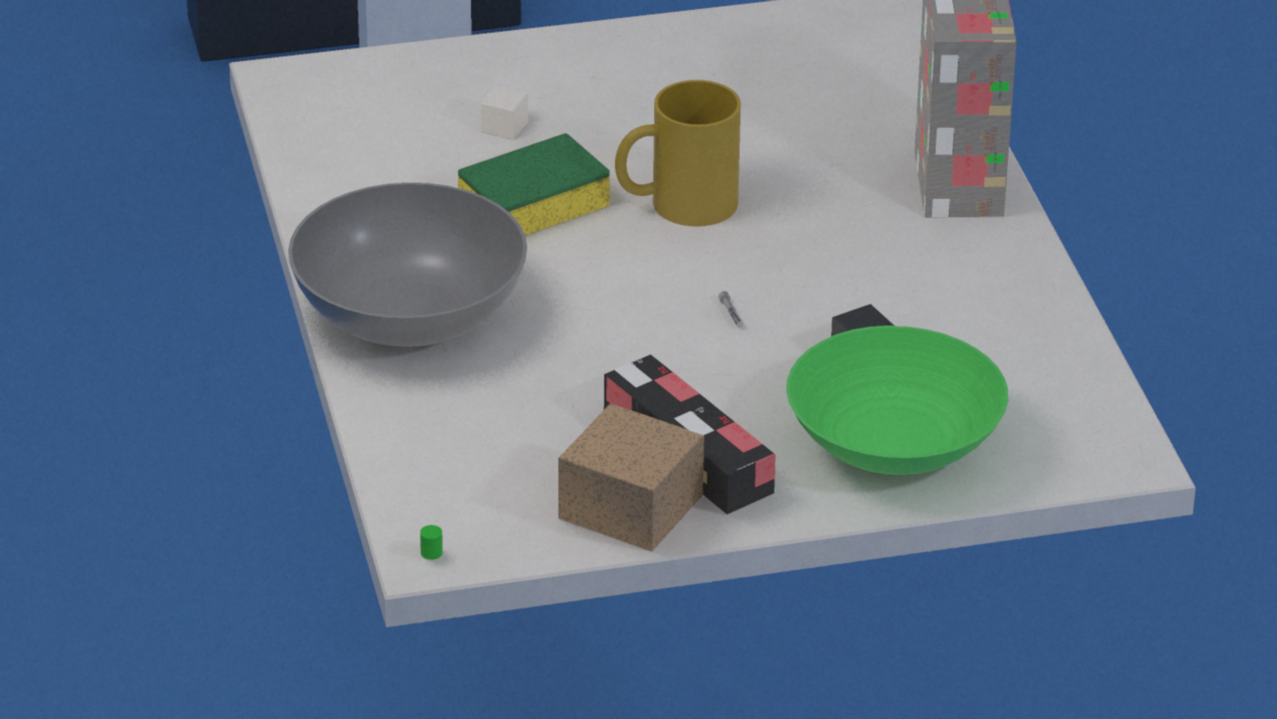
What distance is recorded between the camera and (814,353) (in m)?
3.391

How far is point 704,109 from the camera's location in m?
3.624

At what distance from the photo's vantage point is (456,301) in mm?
3515

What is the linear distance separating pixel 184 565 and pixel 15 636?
0.632 feet

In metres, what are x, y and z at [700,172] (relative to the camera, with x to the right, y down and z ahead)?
(0.051, -0.154, 3.580)

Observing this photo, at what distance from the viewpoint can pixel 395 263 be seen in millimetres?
3547

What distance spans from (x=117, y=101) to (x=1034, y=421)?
6.273 ft

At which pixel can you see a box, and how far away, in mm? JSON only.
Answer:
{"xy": [964, 107], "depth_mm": 3561}

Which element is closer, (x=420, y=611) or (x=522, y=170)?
(x=420, y=611)

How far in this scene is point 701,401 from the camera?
10.985ft

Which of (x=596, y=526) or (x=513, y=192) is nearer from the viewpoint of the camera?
(x=596, y=526)

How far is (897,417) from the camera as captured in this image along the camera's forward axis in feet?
11.131

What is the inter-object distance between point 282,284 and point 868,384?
1.453 m

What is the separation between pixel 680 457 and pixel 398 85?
0.659 metres

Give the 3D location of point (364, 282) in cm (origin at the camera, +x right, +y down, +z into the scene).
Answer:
(-22.3, -6.3, 353.1)

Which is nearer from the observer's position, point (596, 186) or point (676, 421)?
point (676, 421)

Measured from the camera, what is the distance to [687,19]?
3.877 m

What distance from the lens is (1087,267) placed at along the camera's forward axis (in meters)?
4.782
